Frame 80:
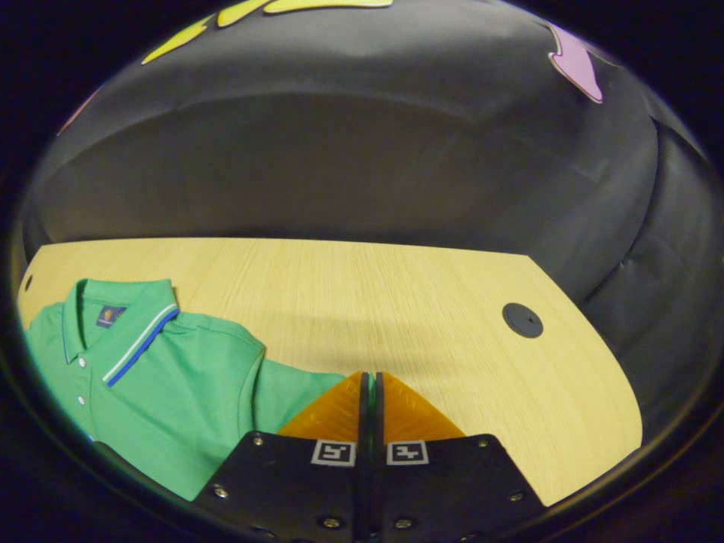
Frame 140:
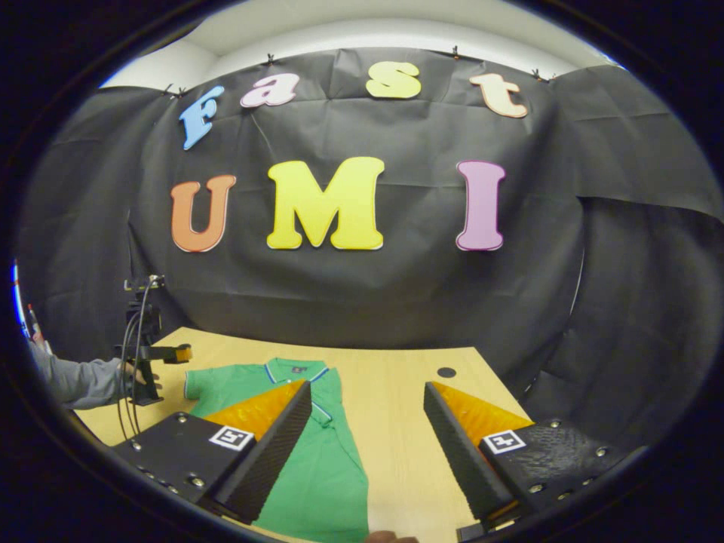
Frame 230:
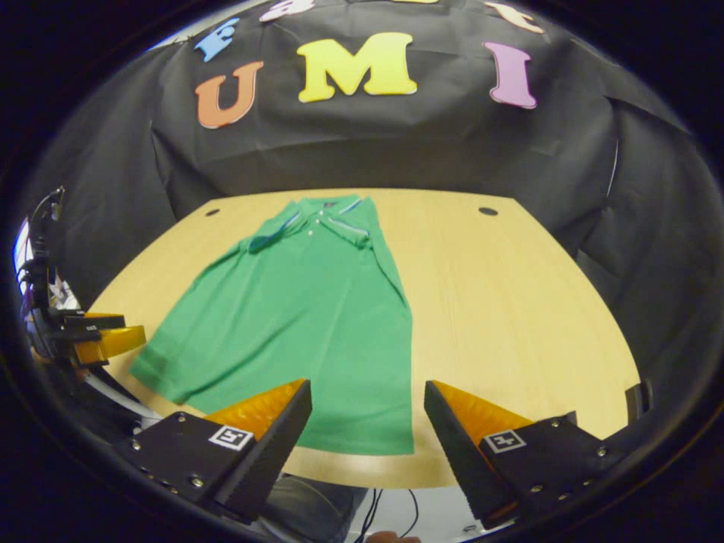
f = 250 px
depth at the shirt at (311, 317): 298 millimeters.
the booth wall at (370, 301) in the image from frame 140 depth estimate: 702 millimeters.
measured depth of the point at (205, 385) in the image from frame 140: 464 millimeters.
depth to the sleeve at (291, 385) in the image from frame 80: 125 millimeters.
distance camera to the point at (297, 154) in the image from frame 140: 673 millimeters.
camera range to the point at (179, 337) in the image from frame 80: 135 millimeters.
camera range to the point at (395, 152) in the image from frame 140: 657 millimeters.
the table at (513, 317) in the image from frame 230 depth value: 268 millimeters.
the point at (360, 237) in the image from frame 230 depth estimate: 428 millimeters.
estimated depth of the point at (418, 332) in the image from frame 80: 170 millimeters.
